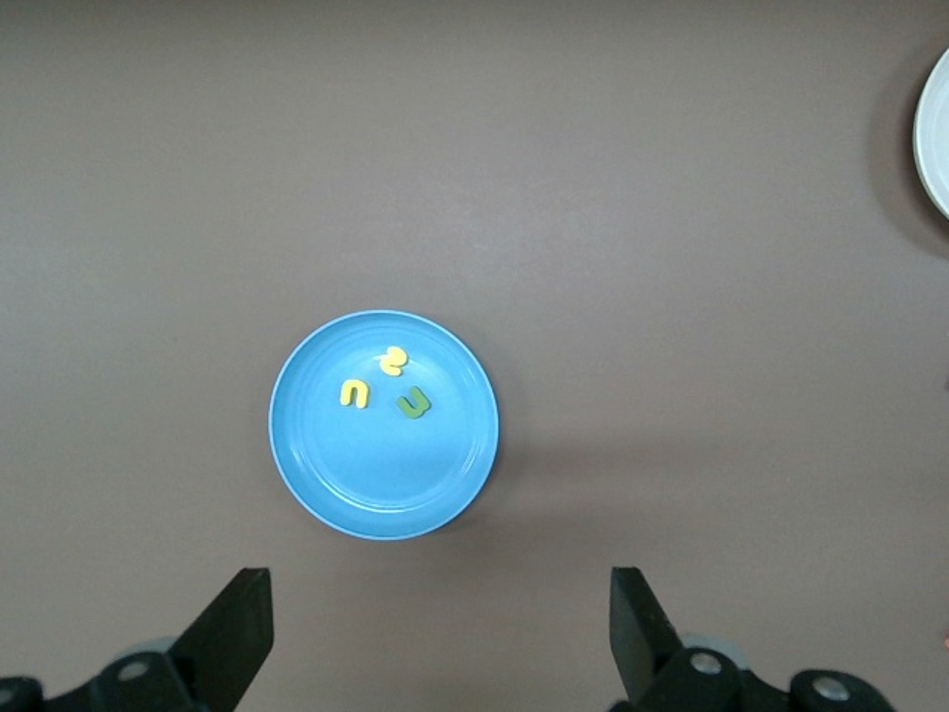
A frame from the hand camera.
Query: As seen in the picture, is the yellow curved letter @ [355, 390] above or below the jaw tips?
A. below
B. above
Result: B
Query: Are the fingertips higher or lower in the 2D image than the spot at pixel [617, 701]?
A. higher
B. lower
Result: A
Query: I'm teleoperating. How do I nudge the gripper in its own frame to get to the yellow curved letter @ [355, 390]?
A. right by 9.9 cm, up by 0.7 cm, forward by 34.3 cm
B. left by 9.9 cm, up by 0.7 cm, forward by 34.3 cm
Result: B
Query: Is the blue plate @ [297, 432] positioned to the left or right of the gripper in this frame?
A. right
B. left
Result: B
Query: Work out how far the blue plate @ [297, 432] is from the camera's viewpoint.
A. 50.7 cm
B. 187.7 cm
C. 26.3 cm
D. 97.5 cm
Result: A
